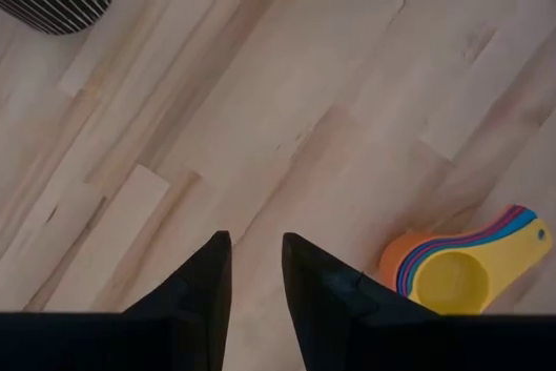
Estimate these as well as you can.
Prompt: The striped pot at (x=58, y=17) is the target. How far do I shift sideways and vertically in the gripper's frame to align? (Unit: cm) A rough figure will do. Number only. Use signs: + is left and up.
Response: 17, 10

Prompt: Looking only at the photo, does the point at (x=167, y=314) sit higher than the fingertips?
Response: no

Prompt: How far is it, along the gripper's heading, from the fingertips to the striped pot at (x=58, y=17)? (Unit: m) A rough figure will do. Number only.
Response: 0.26

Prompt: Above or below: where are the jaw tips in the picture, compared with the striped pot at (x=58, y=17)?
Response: below

